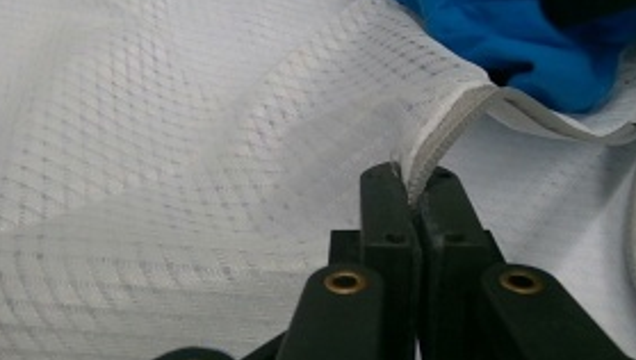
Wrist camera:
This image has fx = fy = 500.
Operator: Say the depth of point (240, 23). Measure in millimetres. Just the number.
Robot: 232
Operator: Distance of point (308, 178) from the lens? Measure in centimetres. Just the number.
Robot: 16.5
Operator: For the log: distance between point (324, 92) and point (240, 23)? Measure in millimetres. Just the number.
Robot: 72
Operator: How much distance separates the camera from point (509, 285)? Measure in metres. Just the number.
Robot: 0.068
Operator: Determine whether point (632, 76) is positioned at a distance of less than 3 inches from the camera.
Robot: no
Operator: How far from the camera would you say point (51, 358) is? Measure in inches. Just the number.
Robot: 5.8
